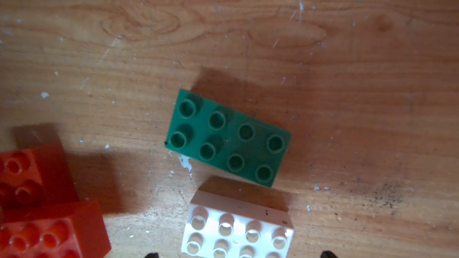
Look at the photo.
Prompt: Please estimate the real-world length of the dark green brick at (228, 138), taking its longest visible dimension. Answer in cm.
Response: 6.4 cm.

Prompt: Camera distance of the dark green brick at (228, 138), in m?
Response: 0.106 m.

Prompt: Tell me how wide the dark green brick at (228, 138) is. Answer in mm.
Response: 32 mm.

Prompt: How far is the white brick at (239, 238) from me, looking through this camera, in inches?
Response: 4.7 in.

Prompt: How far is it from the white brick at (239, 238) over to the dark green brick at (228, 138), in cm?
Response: 5.8 cm.

